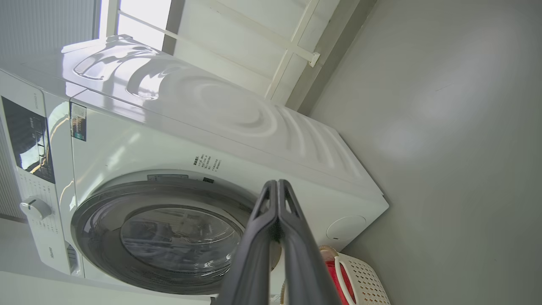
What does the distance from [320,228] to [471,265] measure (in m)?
0.29

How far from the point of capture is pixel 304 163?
486 millimetres

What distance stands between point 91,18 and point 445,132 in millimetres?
1674

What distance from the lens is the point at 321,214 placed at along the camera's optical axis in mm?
505

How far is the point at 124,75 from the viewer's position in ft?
1.43

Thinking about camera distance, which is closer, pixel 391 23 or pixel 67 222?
pixel 67 222

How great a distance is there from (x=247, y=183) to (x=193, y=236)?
0.946ft

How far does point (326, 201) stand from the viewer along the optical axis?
1.578ft

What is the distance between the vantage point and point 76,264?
22.30 inches

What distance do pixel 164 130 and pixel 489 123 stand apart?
0.62 metres

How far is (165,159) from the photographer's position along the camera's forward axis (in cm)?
38.9

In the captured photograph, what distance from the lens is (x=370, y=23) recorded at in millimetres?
918

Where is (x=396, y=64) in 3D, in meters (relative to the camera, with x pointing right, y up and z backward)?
(0.431, 0.296, -0.689)

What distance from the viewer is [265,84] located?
1277mm

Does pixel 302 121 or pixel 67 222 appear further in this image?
pixel 302 121

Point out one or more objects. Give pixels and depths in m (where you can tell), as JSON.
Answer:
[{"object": "door", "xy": [169, 237], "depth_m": 0.579}, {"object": "control panel", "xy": [29, 140]}]

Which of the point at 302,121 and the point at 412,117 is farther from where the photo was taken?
the point at 302,121

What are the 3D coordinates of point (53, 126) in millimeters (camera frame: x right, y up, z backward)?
(-370, 43, -340)
